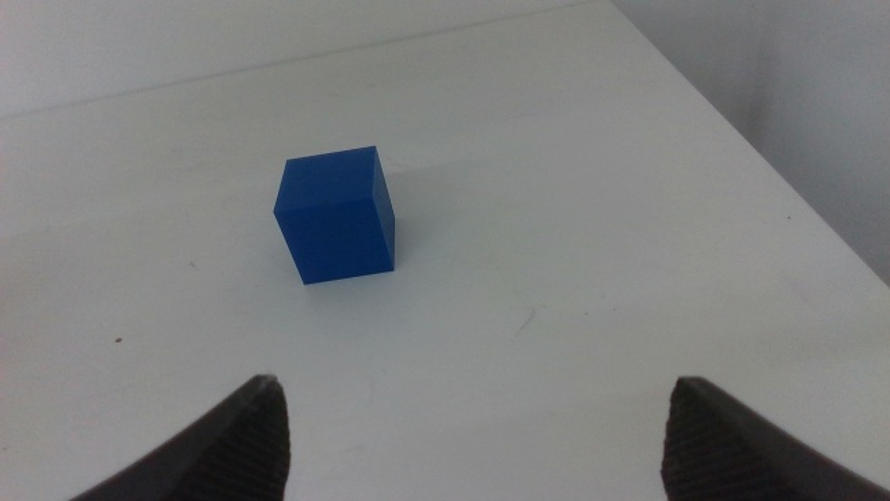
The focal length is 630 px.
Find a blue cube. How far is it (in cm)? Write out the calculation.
Position in the image: (335, 216)
Endpoints: (324, 155), (344, 277)
Size in pixels = √((344 − 324)² + (277 − 155)²) = 124 px
Real size ≈ 6.7 cm
Distance from the camera = focal length × real size / size in pixels = 630 × 6.7 / 124 = 34.0 cm
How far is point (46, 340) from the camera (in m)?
0.34
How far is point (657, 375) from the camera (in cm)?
26.6
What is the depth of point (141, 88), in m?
0.62
